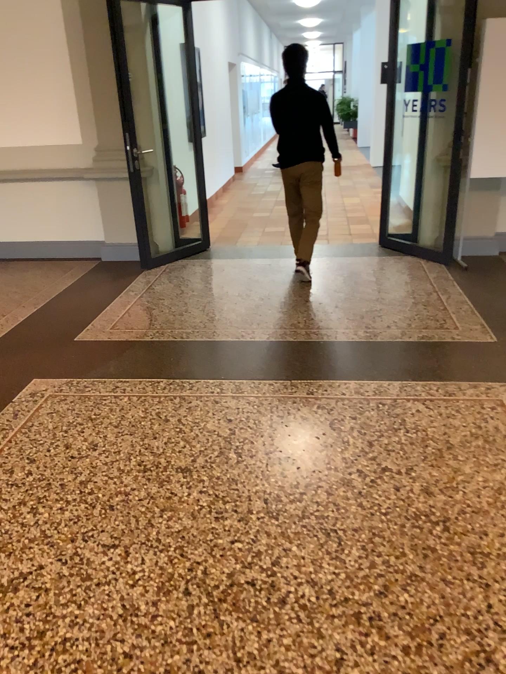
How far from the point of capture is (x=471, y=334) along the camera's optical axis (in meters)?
3.57

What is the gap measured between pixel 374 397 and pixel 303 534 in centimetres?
106

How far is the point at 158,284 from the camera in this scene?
4.77 m

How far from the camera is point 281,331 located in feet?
12.2

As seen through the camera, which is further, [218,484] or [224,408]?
[224,408]

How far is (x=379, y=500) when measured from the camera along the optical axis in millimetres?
2145

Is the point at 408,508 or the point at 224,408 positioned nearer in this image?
the point at 408,508

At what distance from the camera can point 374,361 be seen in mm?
3271

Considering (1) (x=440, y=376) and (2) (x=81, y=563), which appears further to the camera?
(1) (x=440, y=376)

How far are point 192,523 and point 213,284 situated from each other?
285cm

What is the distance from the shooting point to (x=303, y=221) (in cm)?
466

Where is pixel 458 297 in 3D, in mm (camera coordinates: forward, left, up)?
(4188, -1551, 241)

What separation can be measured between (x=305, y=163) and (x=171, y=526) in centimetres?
332

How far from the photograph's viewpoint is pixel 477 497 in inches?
84.1

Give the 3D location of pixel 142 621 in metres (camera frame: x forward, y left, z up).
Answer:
(1.68, 0.33, -0.88)

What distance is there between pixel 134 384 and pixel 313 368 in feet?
3.33

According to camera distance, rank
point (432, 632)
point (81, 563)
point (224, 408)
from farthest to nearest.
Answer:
point (224, 408), point (81, 563), point (432, 632)

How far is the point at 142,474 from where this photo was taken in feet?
7.73

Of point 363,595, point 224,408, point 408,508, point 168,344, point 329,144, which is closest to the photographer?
point 363,595

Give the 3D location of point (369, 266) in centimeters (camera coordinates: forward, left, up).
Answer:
(496, -104, 57)

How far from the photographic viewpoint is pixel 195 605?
1.73 meters

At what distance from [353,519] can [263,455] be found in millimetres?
524

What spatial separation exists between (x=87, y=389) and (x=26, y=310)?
1.56m
